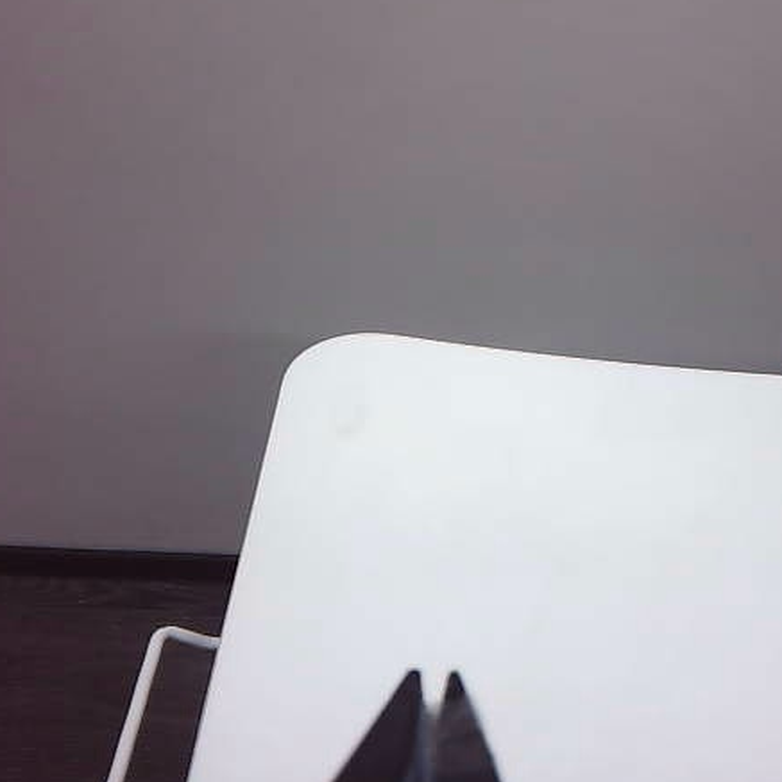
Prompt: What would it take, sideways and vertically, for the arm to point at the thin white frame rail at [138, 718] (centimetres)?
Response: 12.3 centimetres left and 16.6 centimetres down, then it's aligned.

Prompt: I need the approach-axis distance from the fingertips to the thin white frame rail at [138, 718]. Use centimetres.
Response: 12.8 centimetres more.

